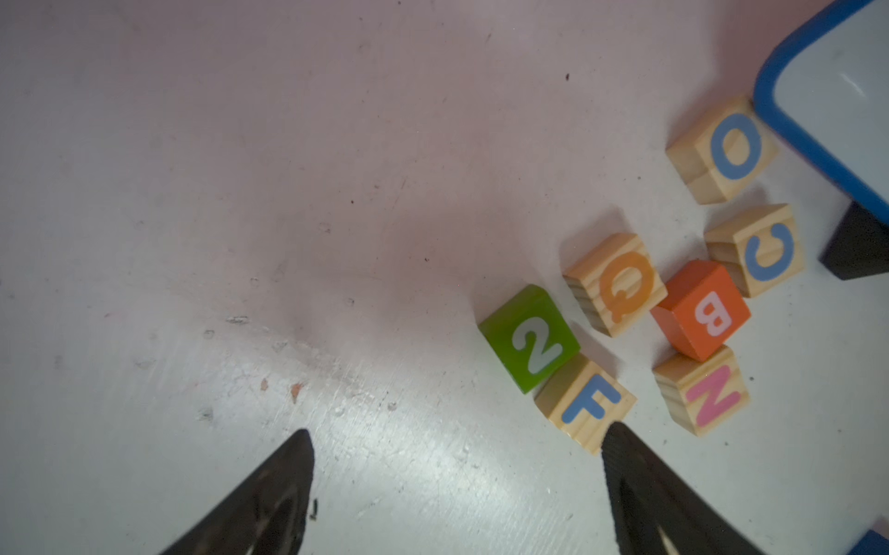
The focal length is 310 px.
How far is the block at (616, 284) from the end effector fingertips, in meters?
My estimate: 0.089 m.

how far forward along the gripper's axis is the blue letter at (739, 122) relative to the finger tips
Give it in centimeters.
Approx. 7.7 cm.

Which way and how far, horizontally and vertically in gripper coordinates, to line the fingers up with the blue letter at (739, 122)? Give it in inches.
Move the gripper 4.7 in to the right and 3.2 in up.

